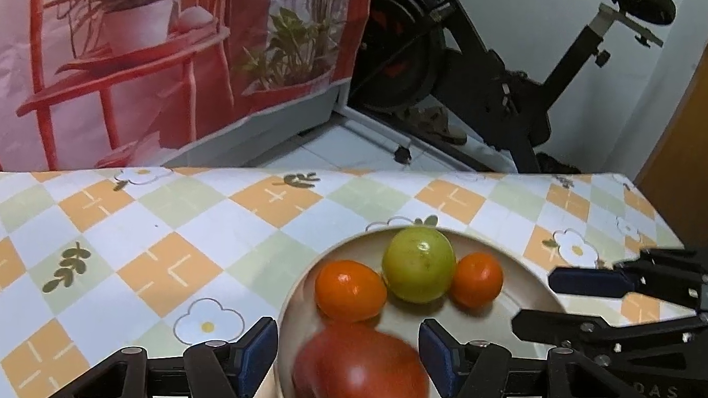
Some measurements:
Input: Reading the image from its top edge downward, does the orange @ x=349, y=290 come after the red apple?
Output: no
Input: Where, left or right, would the pale round bowl @ x=522, y=290 be in a left-right mirrored copy of the picture?
Output: left
Input: To push the pale round bowl @ x=522, y=290 off the nearer of the photo's left and right edges, which side of it do I poke, right or left?
Output: left
